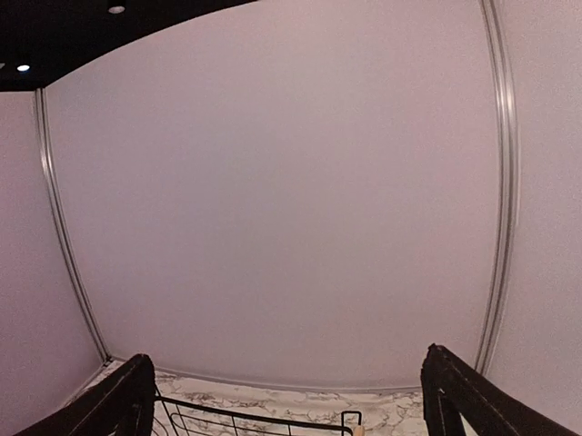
the surface at [120, 272] vs the surface at [416, 399] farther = the surface at [120, 272]
the surface at [155, 222] minus the surface at [484, 200] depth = 196 mm
the surface at [545, 222] observed depth = 398 mm
the surface at [490, 174] distance from lens = 531 mm
Distance (the surface at [155, 222], the surface at [274, 27]) = 535 mm
depth to the surface at [274, 27] = 560 mm
Euclidean the surface at [416, 399]–the surface at [120, 272] = 874 mm
